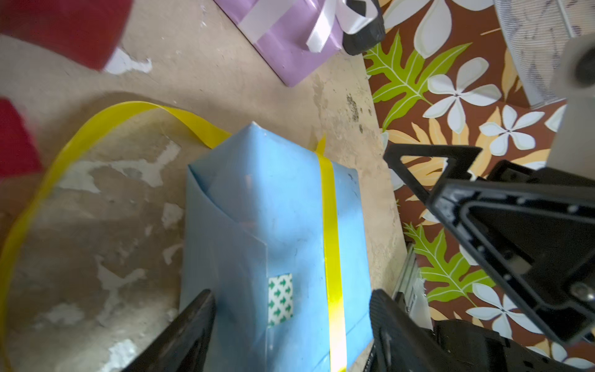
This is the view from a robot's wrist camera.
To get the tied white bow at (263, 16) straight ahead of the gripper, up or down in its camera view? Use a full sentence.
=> In the wrist camera image, pointing straight at the tied white bow at (263, 16) requires the gripper to move up.
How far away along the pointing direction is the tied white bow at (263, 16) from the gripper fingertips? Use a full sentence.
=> Looking down the gripper's axis, the fingertips are behind the tied white bow at (263, 16) by 7.1 in.
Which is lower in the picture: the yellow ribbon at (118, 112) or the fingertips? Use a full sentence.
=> The fingertips are lower in the picture.
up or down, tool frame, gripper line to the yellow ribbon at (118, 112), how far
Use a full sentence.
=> Aligning the fingers with the yellow ribbon at (118, 112), as seen in the wrist camera, takes a vertical move of 2.6 in up.
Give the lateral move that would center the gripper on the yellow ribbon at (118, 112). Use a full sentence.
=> The side offset from the fingertips to the yellow ribbon at (118, 112) works out to 4.3 in left.
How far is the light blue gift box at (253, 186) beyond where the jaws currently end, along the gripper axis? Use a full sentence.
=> Only counting the approach direction, the light blue gift box at (253, 186) is forward of the fingertip plane by 1.1 in.
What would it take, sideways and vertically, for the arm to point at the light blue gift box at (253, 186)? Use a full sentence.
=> Along its own axes, the gripper should go toward the light blue gift box at (253, 186) by 0.8 in left and 1.6 in up.
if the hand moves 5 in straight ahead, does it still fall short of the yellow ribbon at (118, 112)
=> no
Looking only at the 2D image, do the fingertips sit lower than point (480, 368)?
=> No.
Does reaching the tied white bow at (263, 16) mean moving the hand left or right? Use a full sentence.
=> Measured against the claw, the tied white bow at (263, 16) lies left.
